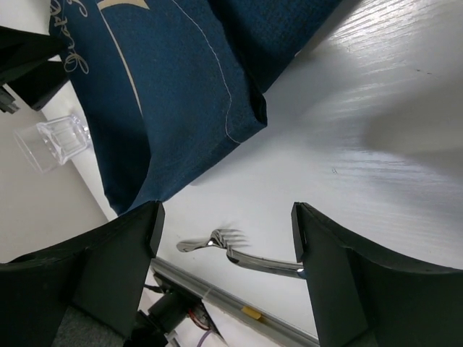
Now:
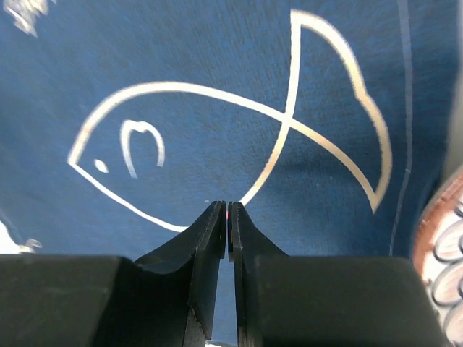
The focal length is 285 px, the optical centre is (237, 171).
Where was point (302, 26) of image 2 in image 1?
out of view
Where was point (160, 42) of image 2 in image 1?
out of view
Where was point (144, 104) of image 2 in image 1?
out of view
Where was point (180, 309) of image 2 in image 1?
on the gripper
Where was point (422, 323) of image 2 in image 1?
on the gripper
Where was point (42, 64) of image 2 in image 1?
out of view
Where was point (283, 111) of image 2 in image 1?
out of view
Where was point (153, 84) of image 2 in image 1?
out of view
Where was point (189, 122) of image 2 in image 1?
out of view
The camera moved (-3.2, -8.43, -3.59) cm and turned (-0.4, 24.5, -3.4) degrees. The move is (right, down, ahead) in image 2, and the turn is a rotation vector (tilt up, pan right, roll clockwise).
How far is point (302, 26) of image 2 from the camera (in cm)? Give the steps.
Match in image 1: out of view, so can't triangulate
Depth by eye: about 12.5 cm
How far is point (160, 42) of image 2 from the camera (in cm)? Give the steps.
Match in image 1: out of view, so can't triangulate
Depth by eye: about 15.7 cm
